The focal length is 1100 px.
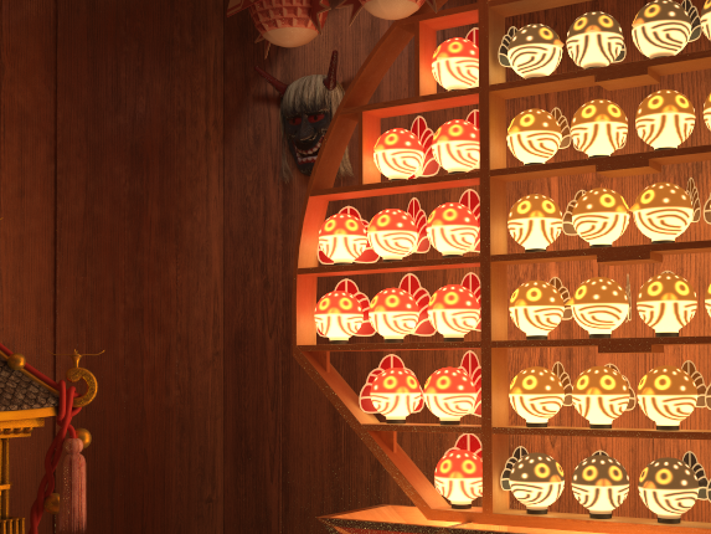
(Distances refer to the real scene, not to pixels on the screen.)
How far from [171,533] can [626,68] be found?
2.21 metres

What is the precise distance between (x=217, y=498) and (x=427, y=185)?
5.38 ft

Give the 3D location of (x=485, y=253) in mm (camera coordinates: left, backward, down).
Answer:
(-336, -2830, -33)

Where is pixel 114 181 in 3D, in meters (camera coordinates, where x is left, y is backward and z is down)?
(0.80, -3.67, -0.28)

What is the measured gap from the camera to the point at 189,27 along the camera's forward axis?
4034 mm

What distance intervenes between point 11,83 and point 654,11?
1874mm

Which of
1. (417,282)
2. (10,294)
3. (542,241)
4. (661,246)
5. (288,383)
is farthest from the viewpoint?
(288,383)

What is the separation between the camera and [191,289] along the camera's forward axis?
13.0ft

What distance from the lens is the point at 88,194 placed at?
11.7 ft

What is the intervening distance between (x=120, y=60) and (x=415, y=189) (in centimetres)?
127

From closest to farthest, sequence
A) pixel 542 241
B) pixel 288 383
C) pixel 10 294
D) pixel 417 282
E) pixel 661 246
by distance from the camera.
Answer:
1. pixel 661 246
2. pixel 542 241
3. pixel 417 282
4. pixel 10 294
5. pixel 288 383

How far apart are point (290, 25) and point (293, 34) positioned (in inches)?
1.1

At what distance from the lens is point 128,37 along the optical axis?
3766 mm

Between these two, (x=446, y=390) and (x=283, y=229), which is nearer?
(x=446, y=390)

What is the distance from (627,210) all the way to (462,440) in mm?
762

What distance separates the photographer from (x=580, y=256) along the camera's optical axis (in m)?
2.70

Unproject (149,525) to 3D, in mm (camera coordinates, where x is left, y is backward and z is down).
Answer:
(702, -3693, 881)

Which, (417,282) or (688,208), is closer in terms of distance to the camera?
(688,208)

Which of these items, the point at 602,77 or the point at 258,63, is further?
the point at 258,63

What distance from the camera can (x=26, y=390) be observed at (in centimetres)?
265

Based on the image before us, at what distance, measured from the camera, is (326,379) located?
3083mm

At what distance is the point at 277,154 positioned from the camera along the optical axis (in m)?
4.02

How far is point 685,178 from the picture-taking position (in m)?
3.20
